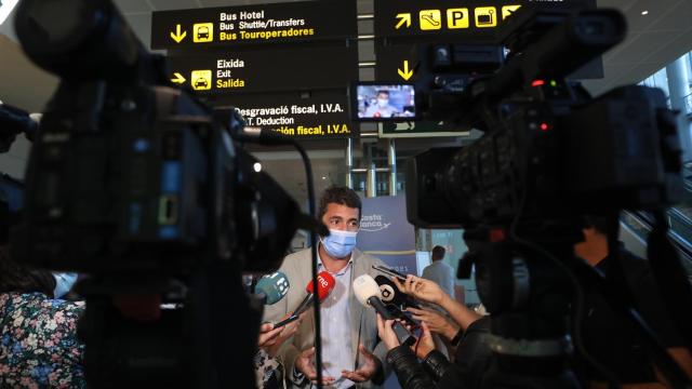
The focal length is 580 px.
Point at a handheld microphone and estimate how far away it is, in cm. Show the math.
Position in the image: (375, 302)
Opposite edges: (357, 278), (411, 344)
Apparent size = sqrt((411 - 357)^2 + (344 - 278)^2) = 85 px
Real size: about 21.4 cm
Distance = focal length * real size / apparent size = 580 * 21.4 / 85 = 146.0 cm
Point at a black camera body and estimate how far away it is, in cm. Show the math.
Position in the image: (547, 138)
Opposite edges: (407, 177), (666, 108)
Apparent size = sqrt((666 - 407)^2 + (177 - 108)^2) = 268 px
Real size: about 38.1 cm
Distance = focal length * real size / apparent size = 580 * 38.1 / 268 = 82.5 cm
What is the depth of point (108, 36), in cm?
69.5
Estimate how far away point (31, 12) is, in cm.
70.5
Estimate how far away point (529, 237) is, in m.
0.862
